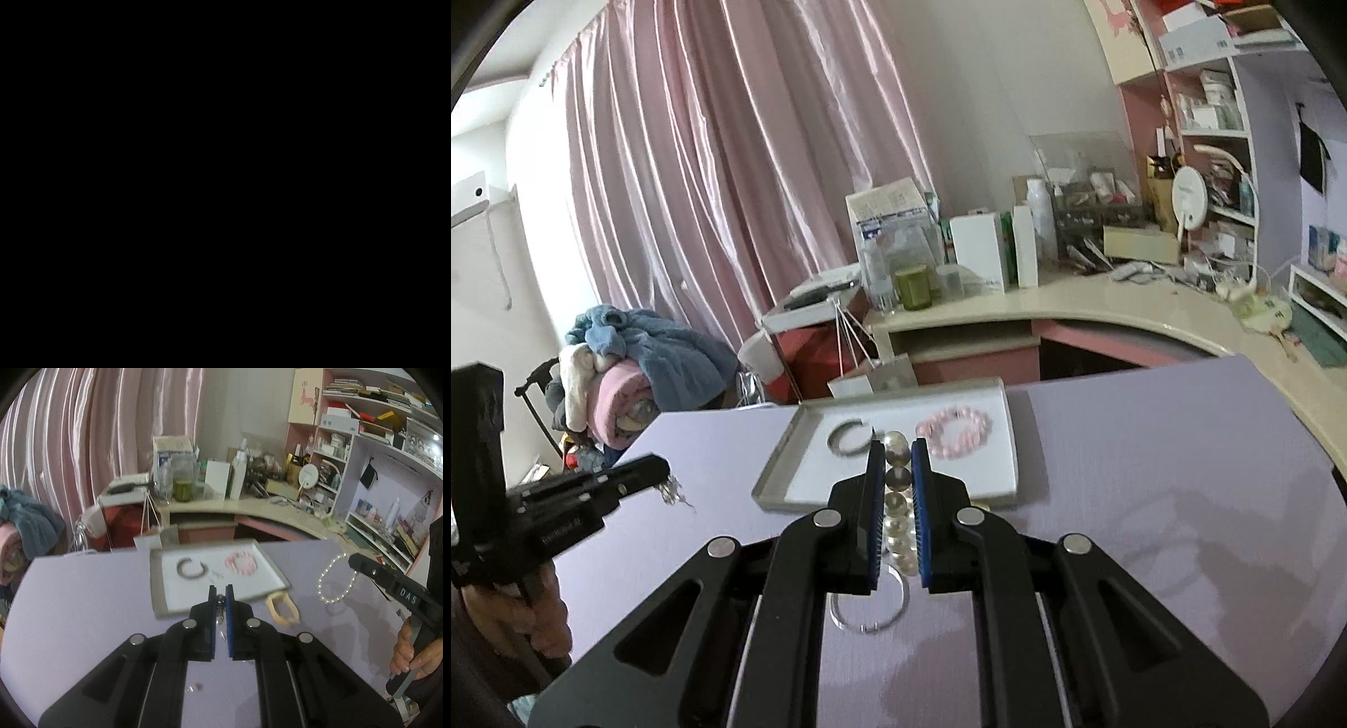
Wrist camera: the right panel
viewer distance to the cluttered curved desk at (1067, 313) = 64 cm
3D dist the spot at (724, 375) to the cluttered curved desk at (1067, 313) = 120 cm
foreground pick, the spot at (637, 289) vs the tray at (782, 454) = The tray at (782, 454)
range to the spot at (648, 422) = 92 cm
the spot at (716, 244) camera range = 105 cm
